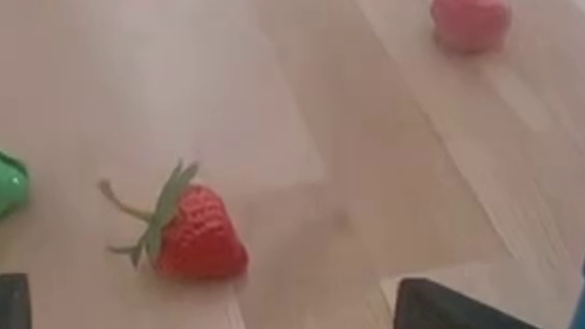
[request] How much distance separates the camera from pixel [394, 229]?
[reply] approximately 261 mm
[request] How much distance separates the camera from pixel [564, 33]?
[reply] approximately 346 mm
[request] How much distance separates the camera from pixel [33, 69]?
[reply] approximately 318 mm
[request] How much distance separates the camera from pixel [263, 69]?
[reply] approximately 323 mm
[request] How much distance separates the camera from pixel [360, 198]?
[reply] approximately 271 mm
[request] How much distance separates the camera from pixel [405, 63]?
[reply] approximately 329 mm
